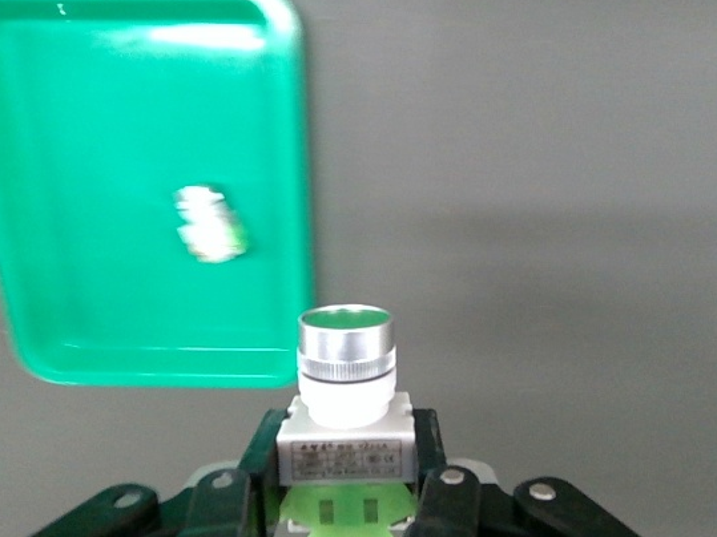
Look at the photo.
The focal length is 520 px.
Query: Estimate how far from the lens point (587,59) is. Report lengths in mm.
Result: 391
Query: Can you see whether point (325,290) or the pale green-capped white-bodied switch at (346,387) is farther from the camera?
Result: point (325,290)
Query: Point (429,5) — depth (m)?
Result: 0.388
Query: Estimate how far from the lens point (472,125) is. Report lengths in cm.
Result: 41.4
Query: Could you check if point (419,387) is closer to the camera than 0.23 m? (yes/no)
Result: No
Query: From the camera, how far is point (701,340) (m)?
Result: 0.458
